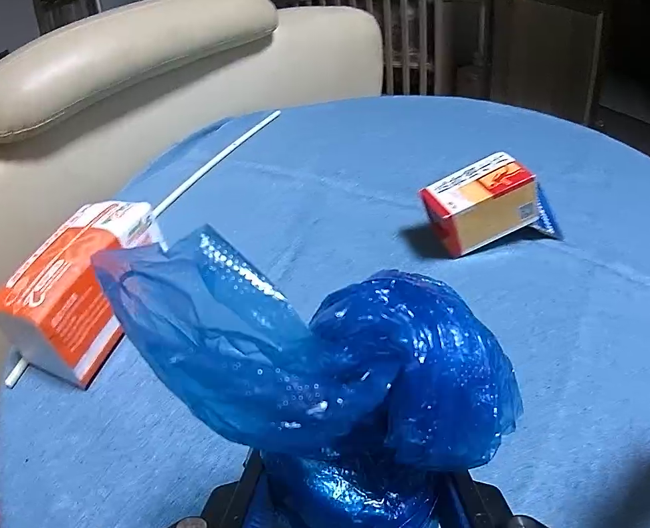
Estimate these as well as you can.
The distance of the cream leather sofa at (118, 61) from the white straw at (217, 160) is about 19.9 cm.
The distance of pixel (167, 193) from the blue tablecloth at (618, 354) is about 47.7 cm.
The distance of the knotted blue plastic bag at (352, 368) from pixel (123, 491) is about 19.1 cm.
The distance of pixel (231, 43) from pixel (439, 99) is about 36.2 cm.
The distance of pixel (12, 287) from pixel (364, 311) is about 27.8 cm.
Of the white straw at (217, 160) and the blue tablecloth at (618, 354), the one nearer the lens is the blue tablecloth.
